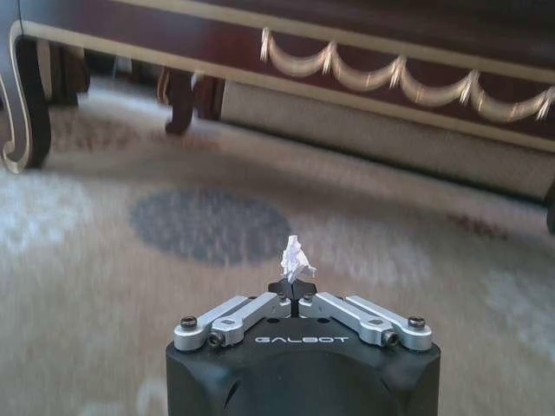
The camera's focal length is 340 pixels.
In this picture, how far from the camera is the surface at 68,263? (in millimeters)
~515 mm
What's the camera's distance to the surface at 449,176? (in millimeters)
~1616 mm
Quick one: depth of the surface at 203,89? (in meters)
~1.77 m
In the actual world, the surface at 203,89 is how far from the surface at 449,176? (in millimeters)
~1309 mm
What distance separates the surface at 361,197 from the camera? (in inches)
~44 in
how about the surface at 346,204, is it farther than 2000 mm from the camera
No
